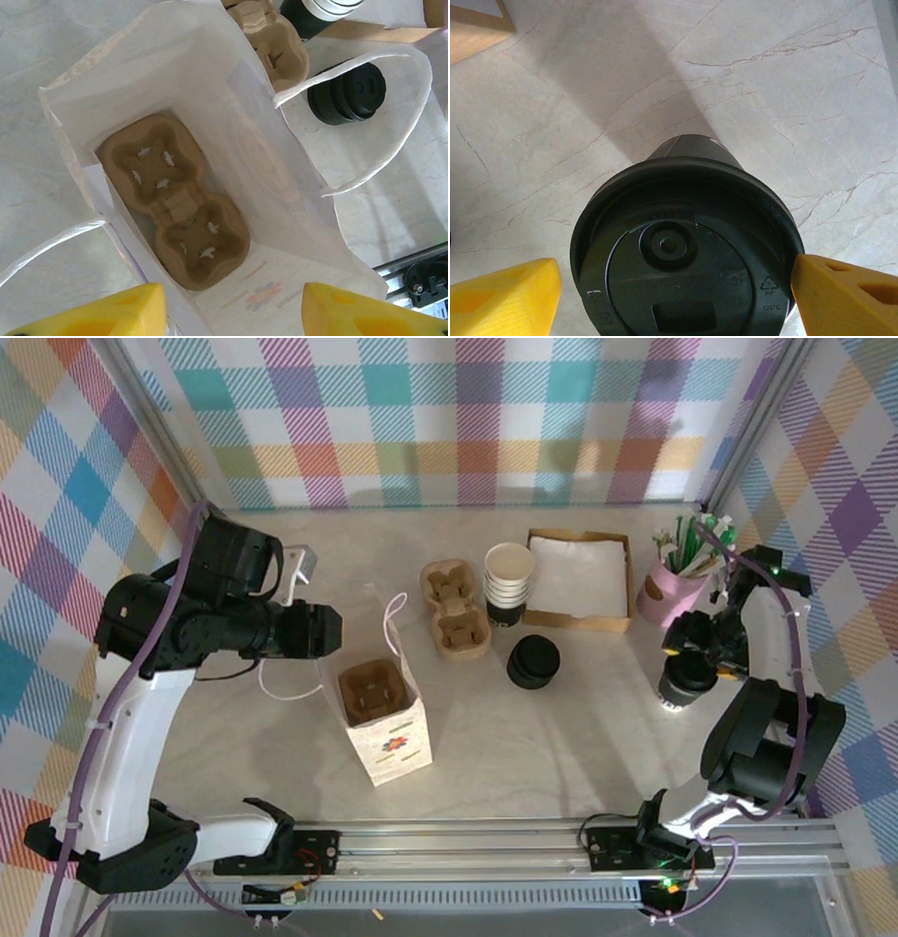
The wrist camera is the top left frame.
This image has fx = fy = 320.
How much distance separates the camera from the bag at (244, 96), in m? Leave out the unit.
0.227
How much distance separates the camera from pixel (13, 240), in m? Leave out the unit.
0.373
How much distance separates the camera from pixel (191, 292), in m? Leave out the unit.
0.389
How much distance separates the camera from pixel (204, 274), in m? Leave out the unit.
0.398
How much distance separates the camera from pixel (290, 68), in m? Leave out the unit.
0.438
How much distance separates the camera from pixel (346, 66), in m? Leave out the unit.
0.164
